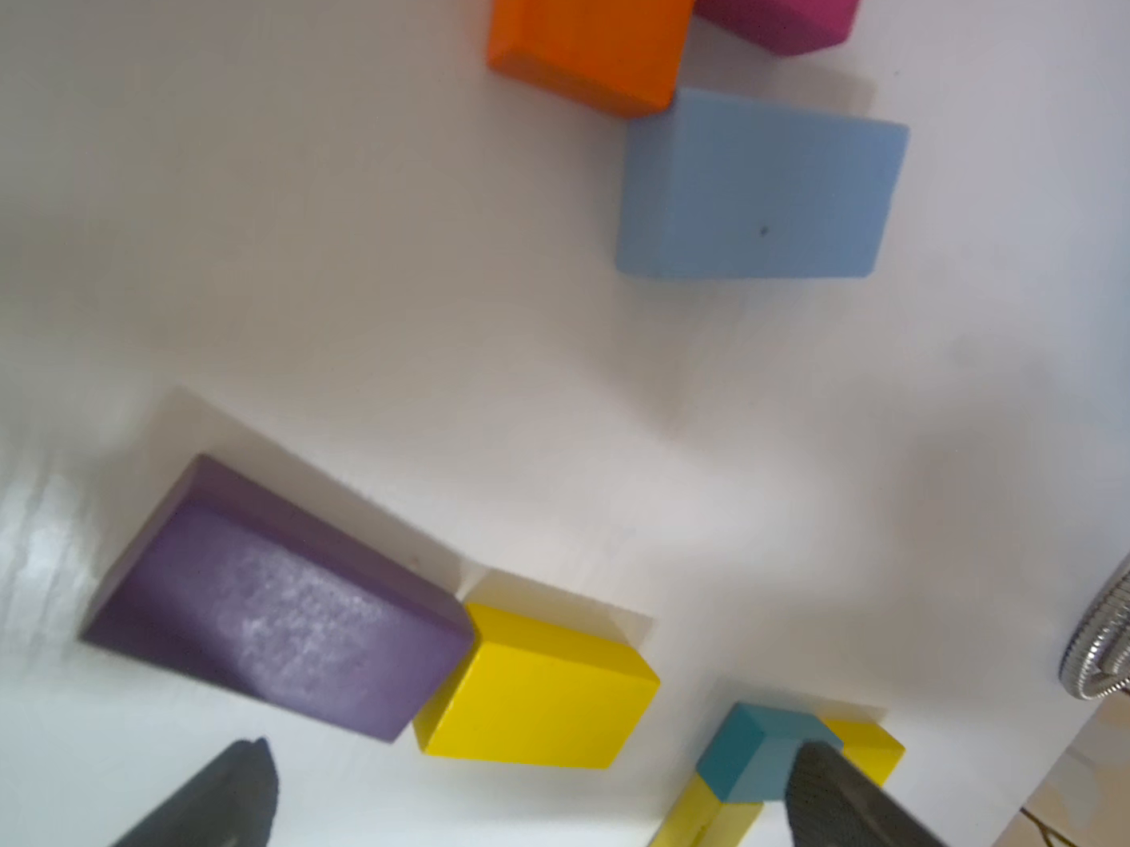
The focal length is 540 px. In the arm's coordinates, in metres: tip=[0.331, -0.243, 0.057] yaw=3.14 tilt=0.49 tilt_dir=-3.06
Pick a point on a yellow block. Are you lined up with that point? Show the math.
Yellow block: pixel (547, 696)
Where the gripper would land: (479, 674)
Error right in the picture ≈ 0.016 m
Error up in the picture ≈ -0.014 m
Picture right, in the arm's axes = (cos(yaw), sin(yaw)) = (cos(3.14), sin(3.14)) = (-1.000, 0.002)
Picture up, in the arm's axes = (-sin(yaw), cos(yaw)) = (-0.002, -1.000)
Move = error right × picture right + error up × picture up = 0.016 × (-1.000, 0.002) + (-0.014) × (-0.002, -1.000) = (-0.016, 0.014) m
Target = tip + move = (0.331, -0.243) + (-0.016, 0.014) = (0.315, -0.229) m
Length of the move = √((-0.016)² + 0.014²) = 0.021 m
Lined up (within 0.02 m)? 0.021 ≥ 0.02, so no
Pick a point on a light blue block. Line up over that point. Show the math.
Light blue block: pixel (760, 186)
Where the gripper would land: (479, 674)
Error right in the picture ≈ 0.061 m
Error up in the picture ≈ 0.088 m
Picture right, in the arm's axes = (cos(yaw), sin(yaw)) = (cos(3.14), sin(3.14)) = (-1.000, 0.002)
Picture up, in the arm's axes = (-sin(yaw), cos(yaw)) = (-0.002, -1.000)
Move = error right × picture right + error up × picture up = 0.061 × (-1.000, 0.002) + 0.088 × (-0.002, -1.000) = (-0.061, -0.088) m
Target = tip + move = (0.331, -0.243) + (-0.061, -0.088) = (0.270, -0.331) m
Length of the move = √((-0.061)² + (-0.088)²) = 0.107 m
Lined up before moving (within 0.02 m)? 0.107 ≥ 0.02, so no
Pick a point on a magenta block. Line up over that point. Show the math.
Magenta block: pixel (792, 20)
Where the gripper would land: (479, 674)
Error right in the picture ≈ 0.066 m
Error up in the picture ≈ 0.113 m
Picture right, in the arm's axes = (cos(yaw), sin(yaw)) = (cos(3.14), sin(3.14)) = (-1.000, 0.002)
Picture up, in the arm's axes = (-sin(yaw), cos(yaw)) = (-0.002, -1.000)
Move = error right × picture right + error up × picture up = 0.066 × (-1.000, 0.002) + 0.113 × (-0.002, -1.000) = (-0.066, -0.113) m
Target = tip + move = (0.331, -0.243) + (-0.066, -0.113) = (0.265, -0.356) m
Length of the move = √((-0.066)² + (-0.113)²) = 0.131 m
Lined up before moving (within 0.02 m)? 0.131 ≥ 0.02, so no
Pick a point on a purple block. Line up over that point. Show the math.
Purple block: pixel (243, 596)
Where the gripper would land: (479, 674)
Error right in the picture ≈ -0.039 m
Error up in the picture ≈ 0.030 m
Picture right, in the arm's axes = (cos(yaw), sin(yaw)) = (cos(3.14), sin(3.14)) = (-1.000, 0.002)
Picture up, in the arm's axes = (-sin(yaw), cos(yaw)) = (-0.002, -1.000)
Move = error right × picture right + error up × picture up = -0.039 × (-1.000, 0.002) + 0.030 × (-0.002, -1.000) = (0.039, -0.030) m
Target = tip + move = (0.331, -0.243) + (0.039, -0.030) = (0.370, -0.273) m
Length of the move = √(0.039² + (-0.030)²) = 0.049 m
Lined up before moving (within 0.02 m)? 0.049 ≥ 0.02, so no
